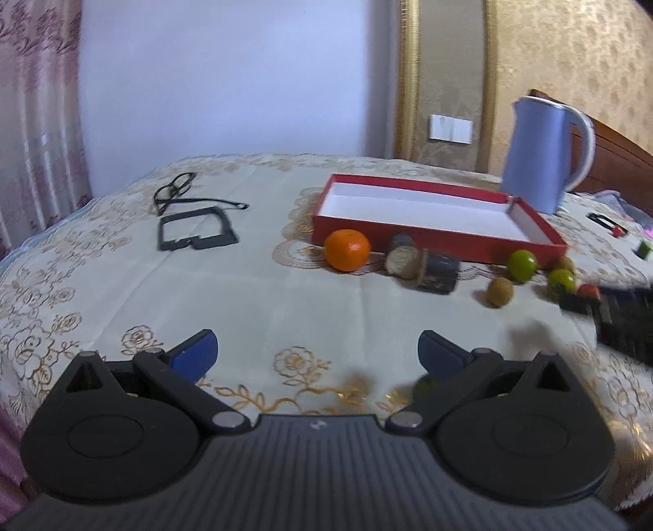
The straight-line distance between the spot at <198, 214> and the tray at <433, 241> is 30.4 cm.
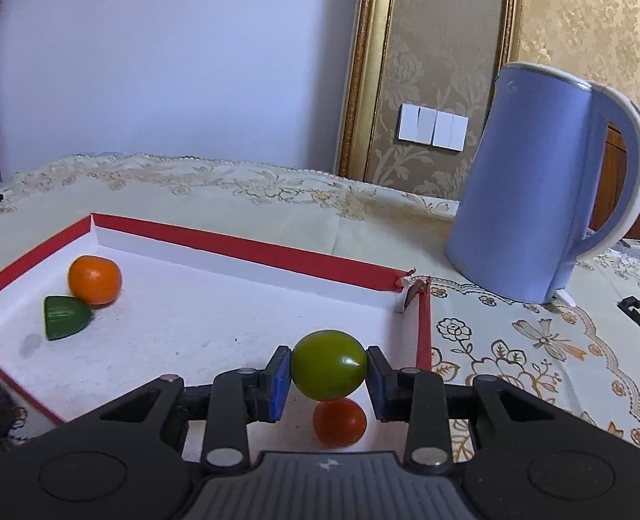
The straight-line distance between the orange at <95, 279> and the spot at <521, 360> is 31.6 cm.
